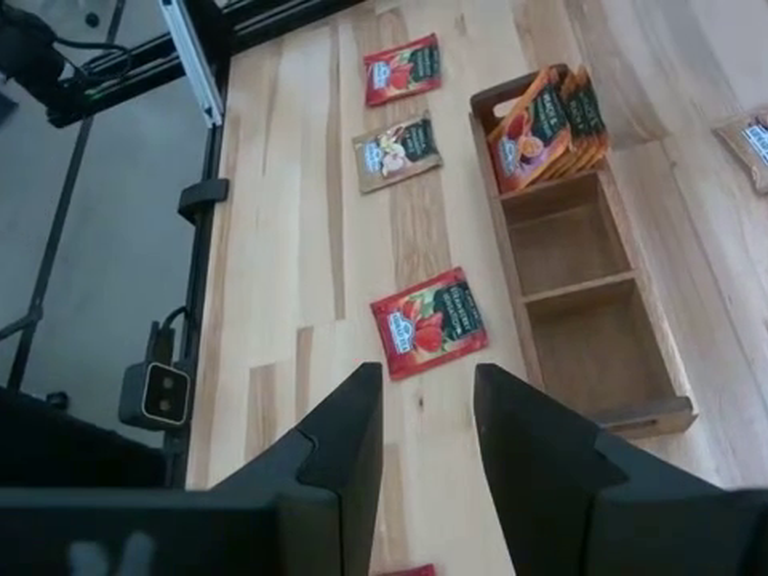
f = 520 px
1. Which way, left or right, should the wooden tray @ (x=596, y=338) be dragged across the image to reach the red sachet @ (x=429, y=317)?
(a) left
(b) right
(a)
2. Looking at this image, if the gripper moves 4 inches forward, will the fingertips travel beyond the red sachet?
(a) No
(b) Yes
(a)
